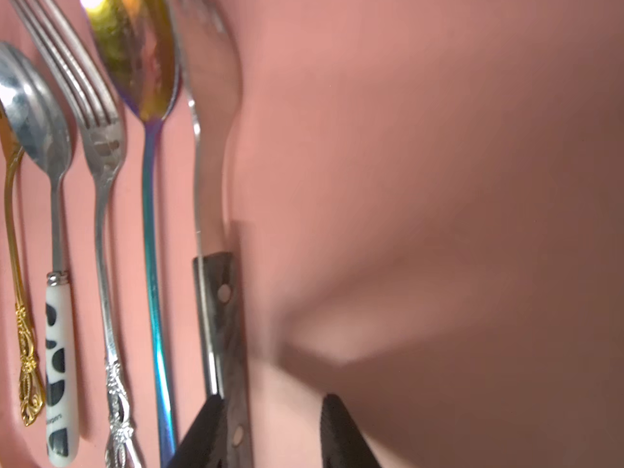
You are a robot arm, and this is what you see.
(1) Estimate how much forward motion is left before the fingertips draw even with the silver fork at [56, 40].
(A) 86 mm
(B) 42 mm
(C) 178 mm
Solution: (A)
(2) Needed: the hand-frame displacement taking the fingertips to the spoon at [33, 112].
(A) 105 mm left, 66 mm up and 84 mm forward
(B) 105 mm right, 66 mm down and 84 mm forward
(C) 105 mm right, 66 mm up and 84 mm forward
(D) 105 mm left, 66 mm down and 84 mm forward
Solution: (A)
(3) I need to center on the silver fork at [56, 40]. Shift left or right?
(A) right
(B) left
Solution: (B)
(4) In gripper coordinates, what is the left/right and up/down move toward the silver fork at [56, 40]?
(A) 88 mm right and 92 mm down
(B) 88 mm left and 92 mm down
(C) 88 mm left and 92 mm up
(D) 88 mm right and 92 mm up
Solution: (C)
